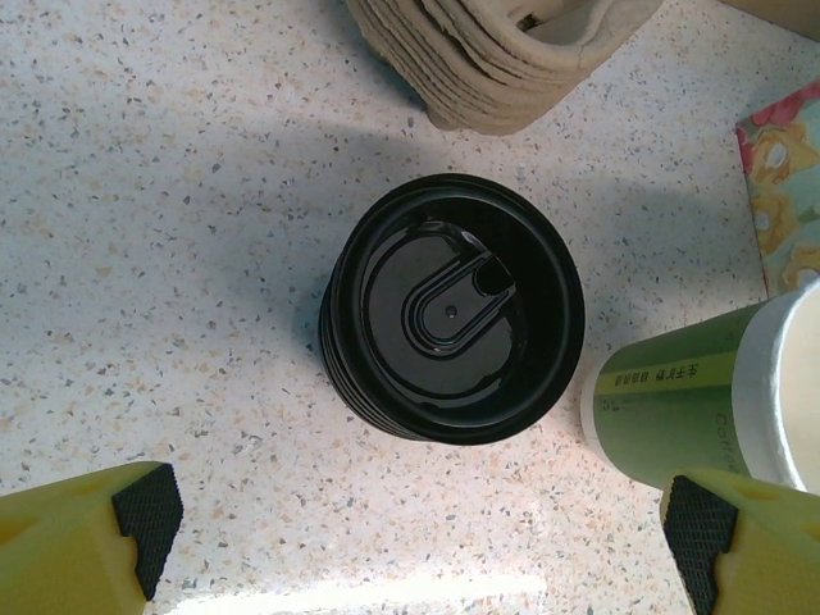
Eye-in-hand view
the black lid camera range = 18.0 cm
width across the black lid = 9.0 cm
